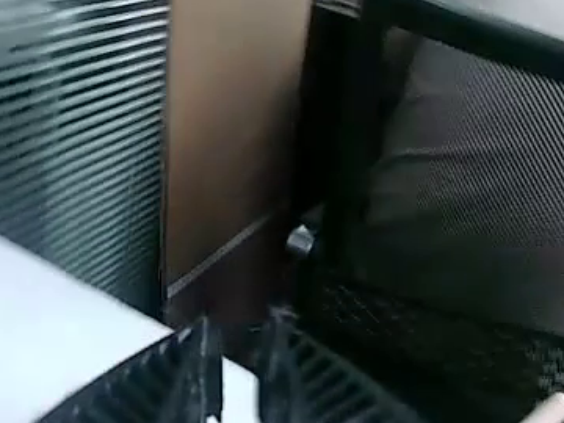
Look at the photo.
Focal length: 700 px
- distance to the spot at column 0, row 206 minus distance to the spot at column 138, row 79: -6.8 in
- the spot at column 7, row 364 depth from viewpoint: 17.1 in
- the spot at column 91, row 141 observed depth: 44.0 in
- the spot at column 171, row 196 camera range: 48.1 in
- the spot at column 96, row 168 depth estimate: 45.2 in
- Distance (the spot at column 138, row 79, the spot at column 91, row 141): 5.3 in
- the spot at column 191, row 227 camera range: 51.7 in
